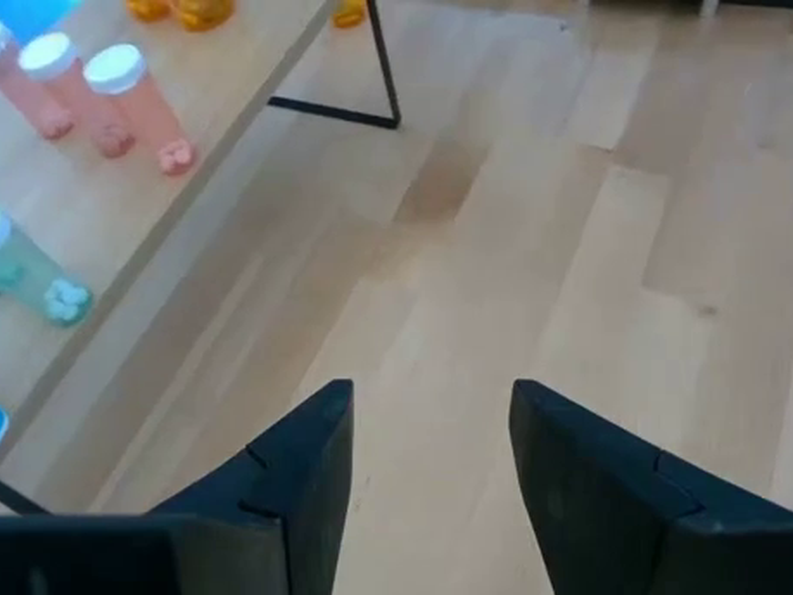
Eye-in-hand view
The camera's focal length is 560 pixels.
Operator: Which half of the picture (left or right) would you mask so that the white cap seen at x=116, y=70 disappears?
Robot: Left.
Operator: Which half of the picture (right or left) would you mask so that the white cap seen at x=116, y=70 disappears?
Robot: Left.
